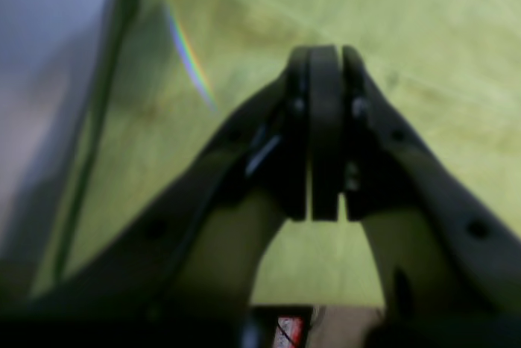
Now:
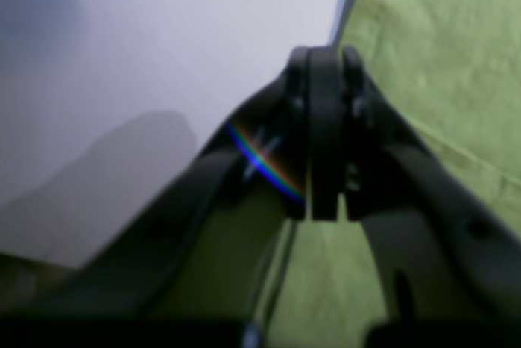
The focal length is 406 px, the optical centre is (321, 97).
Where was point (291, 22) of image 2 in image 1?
out of view
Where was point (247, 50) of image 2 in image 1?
out of view
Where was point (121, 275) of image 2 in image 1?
on the gripper
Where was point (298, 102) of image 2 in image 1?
on the gripper
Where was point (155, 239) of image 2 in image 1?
on the gripper
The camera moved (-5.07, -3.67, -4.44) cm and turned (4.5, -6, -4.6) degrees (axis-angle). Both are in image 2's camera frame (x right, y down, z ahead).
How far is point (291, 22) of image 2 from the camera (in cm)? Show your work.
In image 1: out of view, so can't triangulate
Estimated depth: about 20.4 cm
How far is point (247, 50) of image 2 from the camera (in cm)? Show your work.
In image 1: out of view, so can't triangulate
Estimated depth: about 19.8 cm
